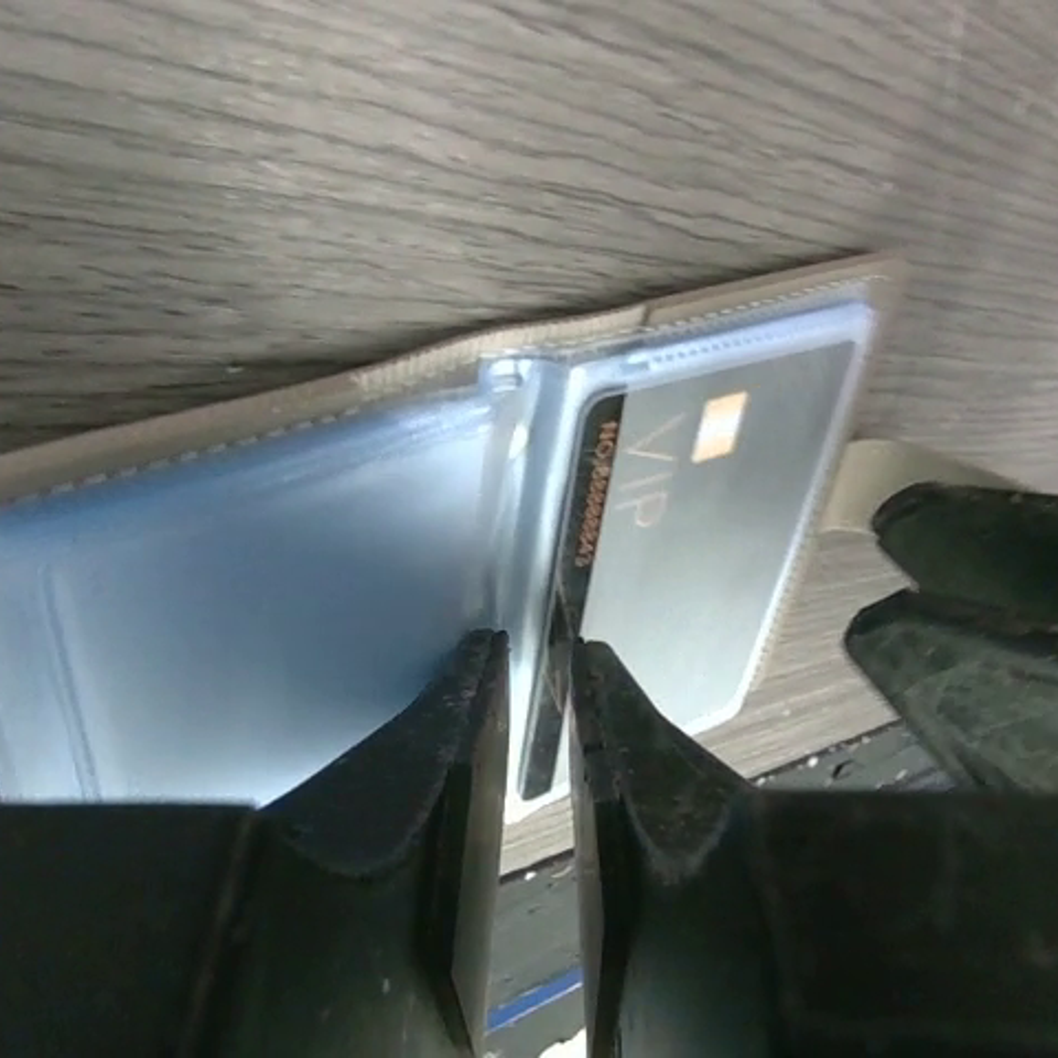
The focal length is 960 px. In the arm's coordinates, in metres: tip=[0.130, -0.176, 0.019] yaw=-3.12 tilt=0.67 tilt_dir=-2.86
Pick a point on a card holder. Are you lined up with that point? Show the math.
Card holder: at (208, 594)
Going straight down, the gripper lands at: (532, 649)
Offset right in the image ≈ -0.044 m
Offset up in the image ≈ 0.036 m
Image right, in the arm's axes = (cos(yaw), sin(yaw)) = (cos(-3.12), sin(-3.12)) = (-1.000, -0.022)
Image up, in the arm's axes = (-sin(yaw), cos(yaw)) = (0.022, -1.000)
Move = offset right · image right + offset up · image up = -0.044 · (-1.000, -0.022) + 0.036 · (0.022, -1.000) = (0.045, -0.035) m
New position = tip + move = (0.130, -0.176) + (0.045, -0.035) = (0.175, -0.211) m
Distance to move = √(0.045² + (-0.035)²) = 0.057 m
Lined up (within 0.02 m)? 0.057 ≥ 0.02, so no
